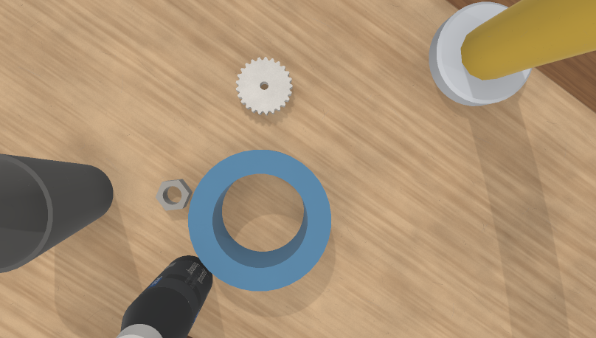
<question>Which one is farther, camera-wise: point x=268, y=325 or the cup seen at x=28, y=209?</question>
<answer>Point x=268, y=325, it's more distant.</answer>
<question>Which is the closer of the two, point x=137, y=321 or the gear seen at x=261, y=77?</question>
<answer>Closer: point x=137, y=321</answer>
<question>What is the depth value of the bottle seen at x=167, y=305?</question>
<answer>It's 0.245 meters away.</answer>
<question>Find the depth of the nut seen at x=166, y=200.</question>
<answer>About 0.330 meters from the camera.</answer>
